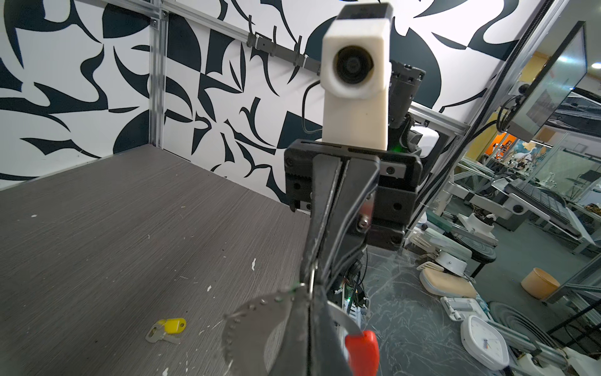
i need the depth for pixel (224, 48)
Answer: About 68.2 centimetres from the camera.
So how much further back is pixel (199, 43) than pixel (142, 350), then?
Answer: The gap is 36.6 centimetres.
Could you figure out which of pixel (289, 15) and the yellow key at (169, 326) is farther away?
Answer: Pixel (289, 15), I'd say.
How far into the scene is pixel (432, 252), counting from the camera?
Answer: Roughly 75.6 centimetres from the viewpoint.
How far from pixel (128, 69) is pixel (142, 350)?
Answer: They're about 72.6 centimetres apart.
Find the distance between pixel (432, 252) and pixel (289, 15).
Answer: Close to 87.1 centimetres.
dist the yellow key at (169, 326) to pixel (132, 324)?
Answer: I get 5.6 centimetres.
